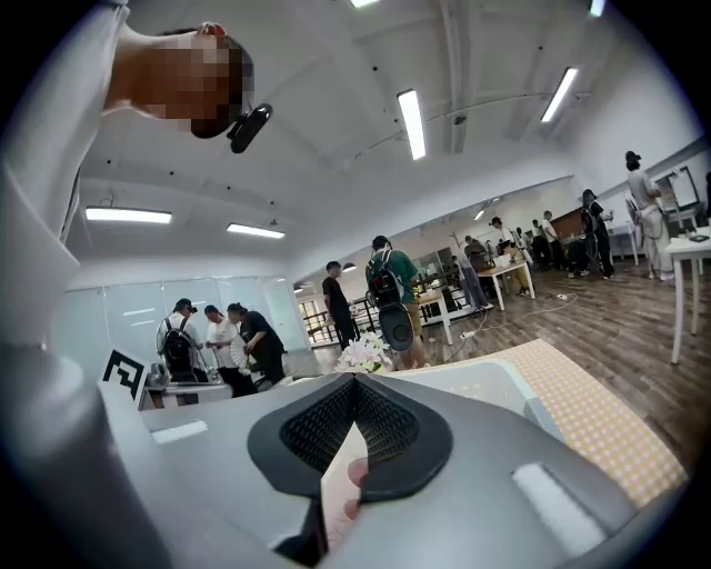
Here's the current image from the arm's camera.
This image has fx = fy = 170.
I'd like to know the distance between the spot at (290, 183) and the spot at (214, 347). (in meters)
3.086

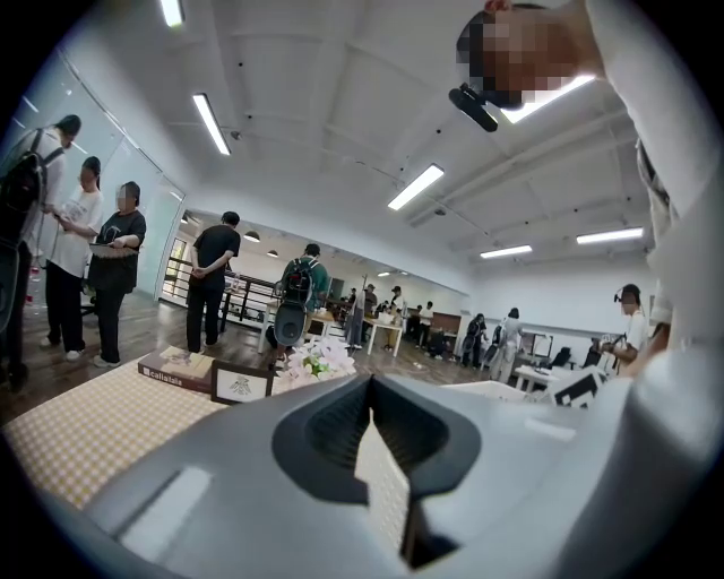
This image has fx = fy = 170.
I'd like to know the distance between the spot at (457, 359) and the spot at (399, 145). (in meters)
5.205

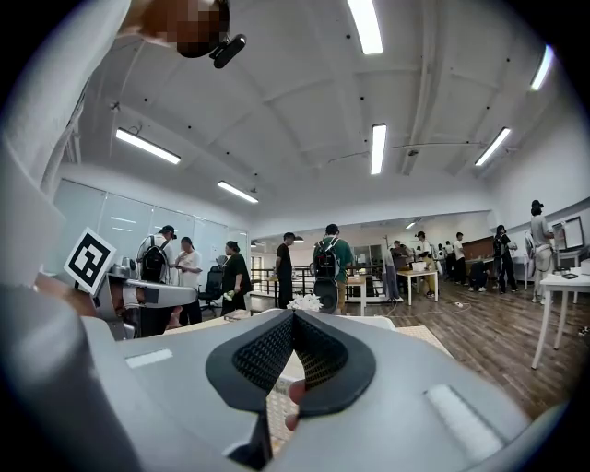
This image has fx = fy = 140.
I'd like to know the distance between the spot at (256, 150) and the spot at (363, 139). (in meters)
2.332

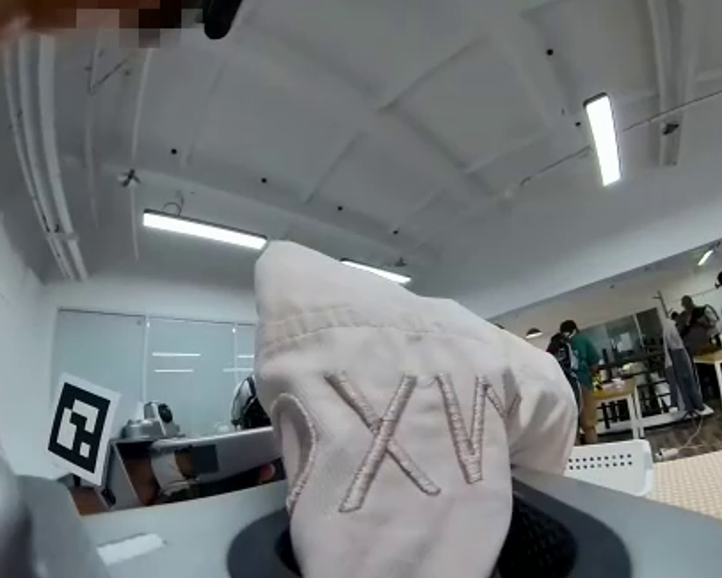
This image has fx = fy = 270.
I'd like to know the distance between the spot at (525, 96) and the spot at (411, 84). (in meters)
1.131

